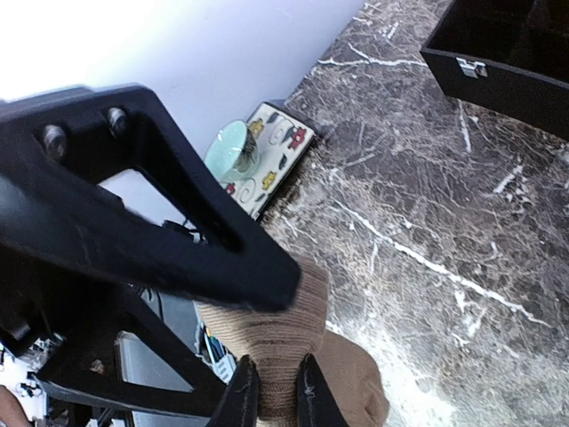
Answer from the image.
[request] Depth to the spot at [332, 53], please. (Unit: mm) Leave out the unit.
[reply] 504
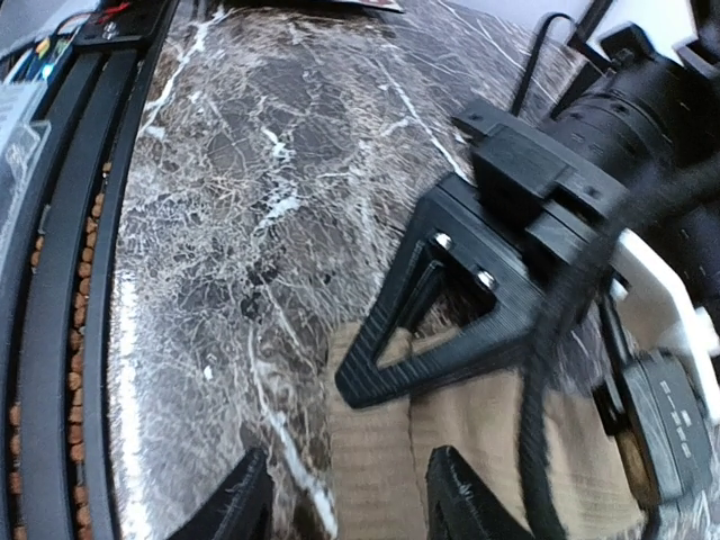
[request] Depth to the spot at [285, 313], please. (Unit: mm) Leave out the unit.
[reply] 161
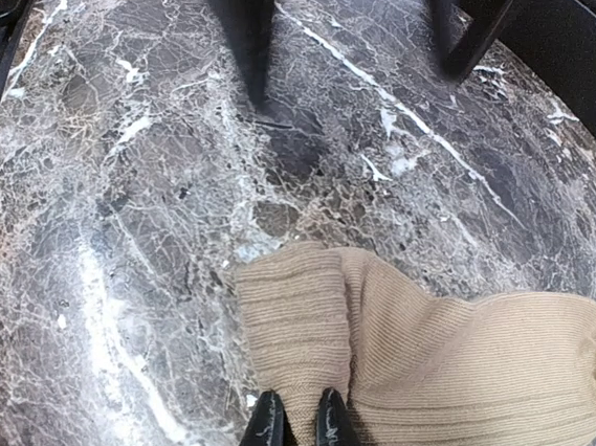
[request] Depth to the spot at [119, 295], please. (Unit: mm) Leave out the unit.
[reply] 112
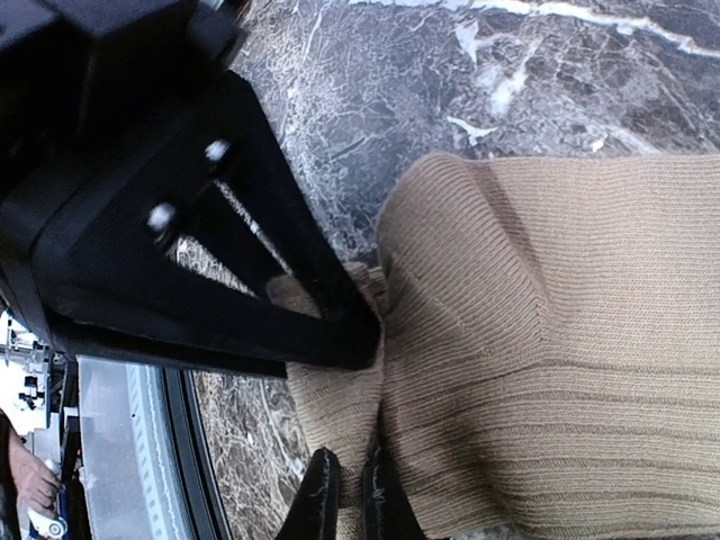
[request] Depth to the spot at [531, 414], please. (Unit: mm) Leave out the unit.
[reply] 67
